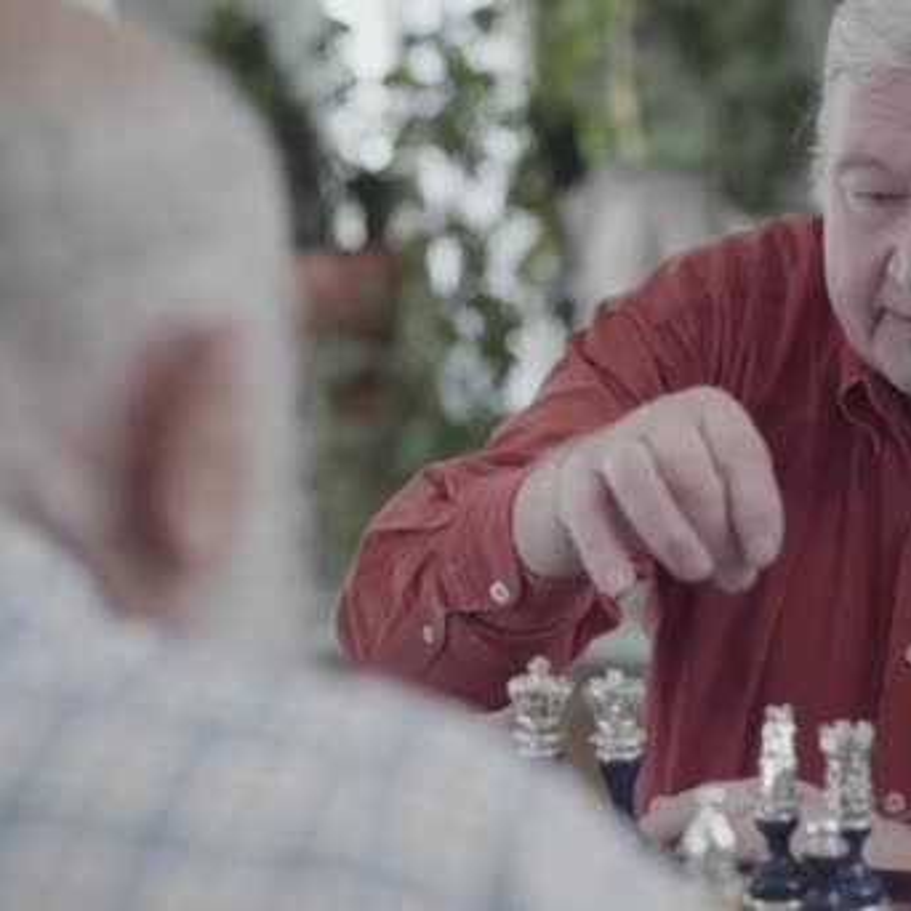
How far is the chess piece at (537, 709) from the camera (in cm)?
176.0
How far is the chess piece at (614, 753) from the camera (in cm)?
175.1
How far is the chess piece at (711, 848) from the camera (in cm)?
158.5
